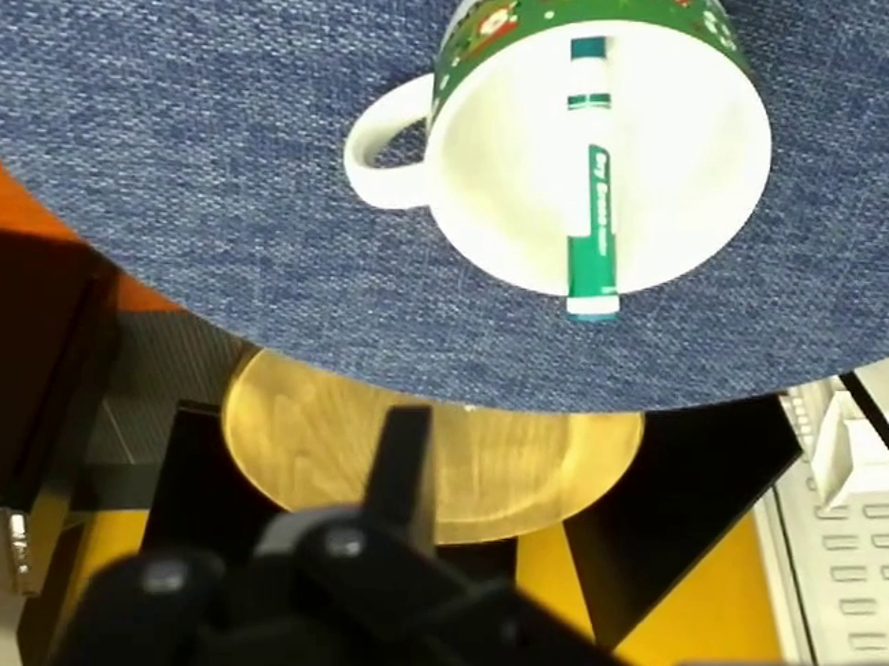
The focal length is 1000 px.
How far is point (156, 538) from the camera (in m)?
1.32
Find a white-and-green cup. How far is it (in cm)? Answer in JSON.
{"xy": [724, 157], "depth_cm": 36.0}
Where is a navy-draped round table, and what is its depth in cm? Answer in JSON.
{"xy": [177, 111], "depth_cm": 42.6}
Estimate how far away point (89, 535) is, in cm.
175.3
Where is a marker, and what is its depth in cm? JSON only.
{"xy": [594, 193], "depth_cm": 37.3}
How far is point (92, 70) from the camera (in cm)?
41.1
